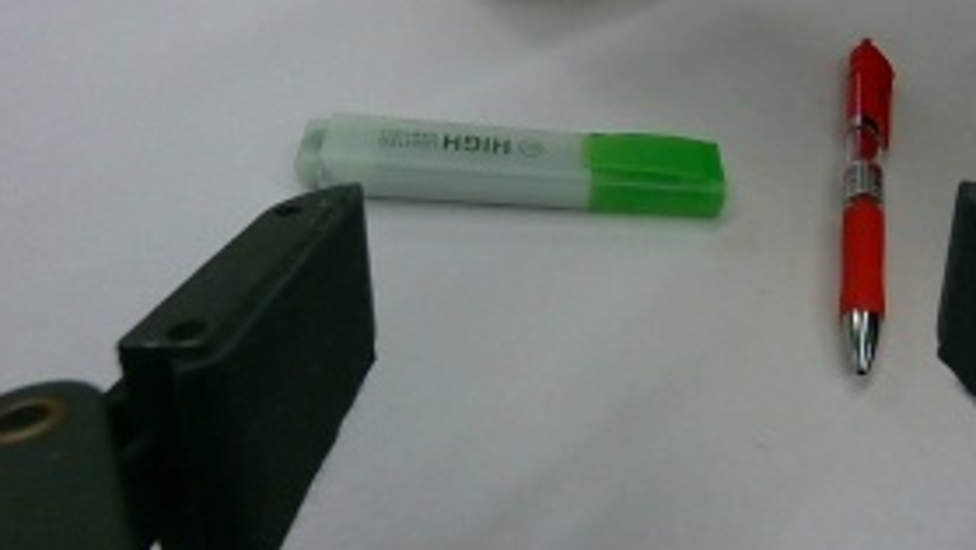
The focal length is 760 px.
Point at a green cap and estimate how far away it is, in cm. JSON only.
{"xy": [655, 173], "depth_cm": 21.9}
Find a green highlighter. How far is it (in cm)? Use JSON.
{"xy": [421, 162], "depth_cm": 21.2}
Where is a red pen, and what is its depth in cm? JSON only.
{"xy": [869, 68], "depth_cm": 27.4}
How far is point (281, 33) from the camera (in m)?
0.27
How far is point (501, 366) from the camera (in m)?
0.18
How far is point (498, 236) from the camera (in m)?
0.21
